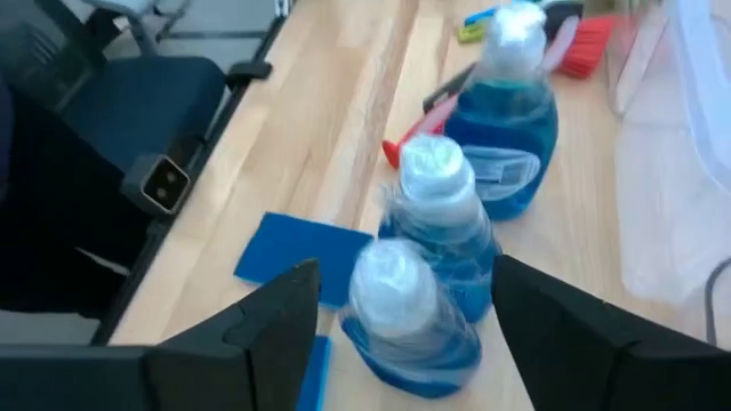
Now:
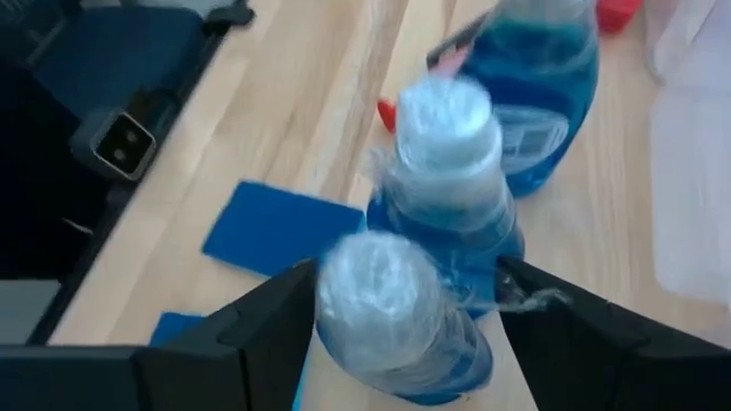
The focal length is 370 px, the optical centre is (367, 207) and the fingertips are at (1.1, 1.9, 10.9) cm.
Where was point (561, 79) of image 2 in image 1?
[527, 125]
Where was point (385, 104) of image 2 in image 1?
[388, 144]
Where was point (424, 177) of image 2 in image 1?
[420, 204]
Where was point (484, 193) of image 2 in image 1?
[466, 215]
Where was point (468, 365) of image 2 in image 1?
[457, 345]
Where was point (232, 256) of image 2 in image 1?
[261, 277]
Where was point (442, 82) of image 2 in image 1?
[430, 140]
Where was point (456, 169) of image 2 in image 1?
[443, 198]
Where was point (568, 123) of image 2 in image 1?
[539, 159]
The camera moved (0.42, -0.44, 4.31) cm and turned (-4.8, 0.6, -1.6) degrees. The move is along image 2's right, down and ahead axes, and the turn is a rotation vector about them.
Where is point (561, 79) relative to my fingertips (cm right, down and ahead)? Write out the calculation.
Same point in image 1: (527, 125)
Lens distortion: small
With the camera's turn undone = (527, 125) rotated by (4.8, -0.6, 1.6) degrees = (529, 97)
Parallax in x = 529 - 561 = -32 px
Pixels from centre = 529 - 367 = 162 px
Depth = (focal length * move right - pixels from centre * move ahead) / parallax = (370 * 0.42 - 162 * 4.31) / (-32) = (155.4 - 698.22) / (-32) = -542.82 / (-32) = 17.0 cm
Right of the camera = (x - centre x) * depth / focal length = (561 - 367) * 17.0 / 370 = 8.9 cm
Down from the camera = (y - centre y) * depth / focal length = (79 - 207) * 17.0 / 370 = -5.9 cm
Offset = (right, down, depth) - fingertips = (8.9, -5.9, 17.0) - (1.1, 1.9, 10.9) = (7.8, -7.8, 6.1) cm
Between the fingers? no
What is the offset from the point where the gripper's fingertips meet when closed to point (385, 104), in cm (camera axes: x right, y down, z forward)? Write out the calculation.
Same point in image 1: (388, 144)
Lens distortion: small
With the camera's turn undone = (388, 144) rotated by (4.8, -0.6, 1.6) degrees = (387, 112)
Parallax in y = 112 - 104 = 8 px, too small to triangulate
Estimated depth ~ 28.3 cm
Right of the camera = (x - centre x) * depth / focal length = (385 - 367) * 28.3 / 370 = 1.4 cm
Down from the camera = (y - centre y) * depth / focal length = (104 - 207) * 28.3 / 370 = -7.9 cm
Offset = (right, down, depth) - fingertips = (1.4, -7.9, 28.3) - (1.1, 1.9, 10.9) = (0.3, -9.8, 17.4) cm
Between the fingers? no
